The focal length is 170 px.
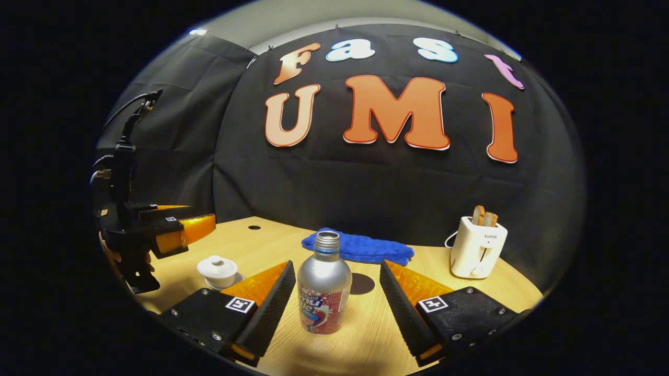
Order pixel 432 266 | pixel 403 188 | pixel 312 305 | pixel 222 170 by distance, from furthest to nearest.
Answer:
pixel 222 170 → pixel 403 188 → pixel 432 266 → pixel 312 305

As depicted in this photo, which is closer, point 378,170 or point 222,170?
point 378,170

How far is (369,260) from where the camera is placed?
0.445 meters

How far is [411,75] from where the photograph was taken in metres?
0.425

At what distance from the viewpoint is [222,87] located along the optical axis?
685mm

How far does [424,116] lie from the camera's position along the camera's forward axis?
0.432 meters

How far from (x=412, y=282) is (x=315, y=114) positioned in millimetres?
652

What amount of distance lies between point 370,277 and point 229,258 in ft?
1.226

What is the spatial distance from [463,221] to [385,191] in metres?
0.278

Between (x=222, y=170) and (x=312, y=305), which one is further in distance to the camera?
(x=222, y=170)

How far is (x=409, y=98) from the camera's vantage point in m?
0.440

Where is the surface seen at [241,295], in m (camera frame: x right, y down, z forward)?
(-0.063, 0.078, 0.078)

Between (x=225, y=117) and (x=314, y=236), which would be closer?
(x=314, y=236)

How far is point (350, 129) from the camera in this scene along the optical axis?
537mm

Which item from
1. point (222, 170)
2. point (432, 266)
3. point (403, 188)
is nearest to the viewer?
point (432, 266)

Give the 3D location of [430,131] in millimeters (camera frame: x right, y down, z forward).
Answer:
(298, -215, 434)

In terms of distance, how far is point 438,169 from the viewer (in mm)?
452

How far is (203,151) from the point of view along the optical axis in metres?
0.669

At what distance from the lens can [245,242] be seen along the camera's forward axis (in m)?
0.482

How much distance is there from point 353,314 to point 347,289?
0.491 feet

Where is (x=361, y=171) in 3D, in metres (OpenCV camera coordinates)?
(0.085, -0.081, 0.552)

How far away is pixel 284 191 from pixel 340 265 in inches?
22.83

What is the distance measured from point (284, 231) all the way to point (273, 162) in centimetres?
33.7
